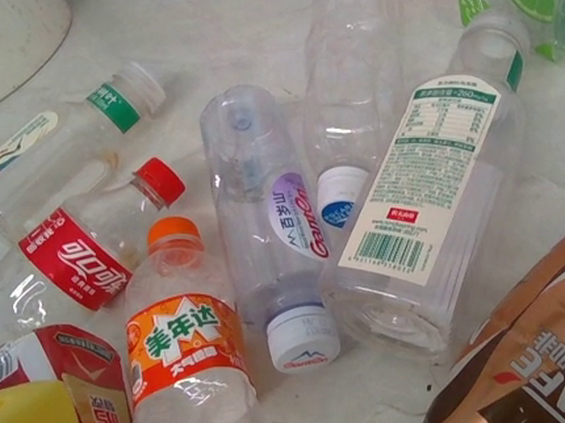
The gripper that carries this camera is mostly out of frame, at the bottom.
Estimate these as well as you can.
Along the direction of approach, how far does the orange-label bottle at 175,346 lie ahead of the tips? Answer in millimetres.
106 mm.
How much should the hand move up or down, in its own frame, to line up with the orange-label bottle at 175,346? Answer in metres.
Down 0.080 m.
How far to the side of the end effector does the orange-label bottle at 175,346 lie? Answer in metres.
Left 0.065 m.
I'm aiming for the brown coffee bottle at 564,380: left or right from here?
Right.
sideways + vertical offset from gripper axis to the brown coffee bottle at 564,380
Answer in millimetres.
Right 79 mm and down 53 mm.
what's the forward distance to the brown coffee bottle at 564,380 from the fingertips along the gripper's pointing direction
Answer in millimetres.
60 mm.
